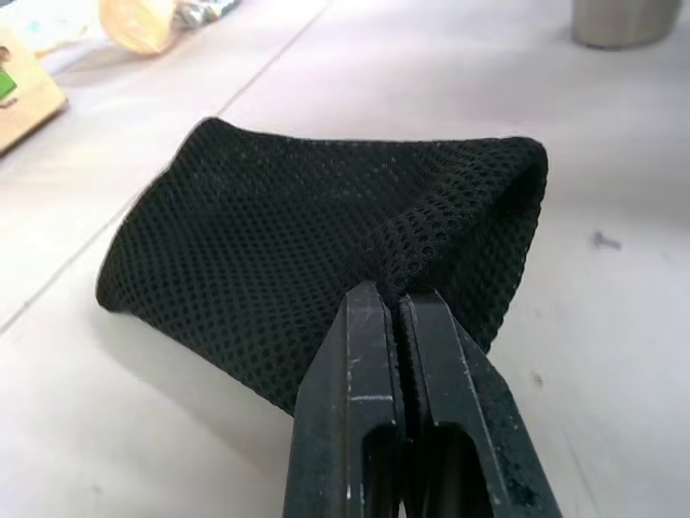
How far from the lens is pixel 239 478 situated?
10.3cm

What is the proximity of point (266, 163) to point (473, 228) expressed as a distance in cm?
9.9

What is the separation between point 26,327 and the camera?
0.168 metres

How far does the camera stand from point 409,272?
3.46 inches

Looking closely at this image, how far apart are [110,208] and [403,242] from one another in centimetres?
17.8

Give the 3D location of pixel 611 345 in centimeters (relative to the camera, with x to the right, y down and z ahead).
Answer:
(6.6, 2.1, 10.4)

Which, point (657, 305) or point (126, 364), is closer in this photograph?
point (657, 305)

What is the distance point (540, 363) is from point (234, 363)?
0.262ft

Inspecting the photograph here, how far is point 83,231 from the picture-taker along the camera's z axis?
8.11 inches

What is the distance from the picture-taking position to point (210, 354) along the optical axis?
0.411 feet

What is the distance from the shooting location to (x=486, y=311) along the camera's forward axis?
0.106m

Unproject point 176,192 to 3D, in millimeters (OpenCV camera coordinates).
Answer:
(-67, -27, 167)

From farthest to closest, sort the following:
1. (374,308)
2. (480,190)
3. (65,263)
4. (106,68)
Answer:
(106,68), (65,263), (480,190), (374,308)

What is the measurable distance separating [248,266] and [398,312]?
7.7 centimetres

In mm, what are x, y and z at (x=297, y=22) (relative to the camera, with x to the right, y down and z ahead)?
(-37, -185, 325)

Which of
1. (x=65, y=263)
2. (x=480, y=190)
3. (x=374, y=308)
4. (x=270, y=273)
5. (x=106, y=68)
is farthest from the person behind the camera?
(x=106, y=68)

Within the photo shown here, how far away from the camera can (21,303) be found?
0.588ft

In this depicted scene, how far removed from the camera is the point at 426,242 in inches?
3.68

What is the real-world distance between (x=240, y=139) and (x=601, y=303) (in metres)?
0.147

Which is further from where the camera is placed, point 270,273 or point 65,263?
point 65,263

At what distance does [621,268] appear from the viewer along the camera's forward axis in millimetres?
116

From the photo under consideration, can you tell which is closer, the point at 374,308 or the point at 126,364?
the point at 374,308

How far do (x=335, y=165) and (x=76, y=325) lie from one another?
0.116m
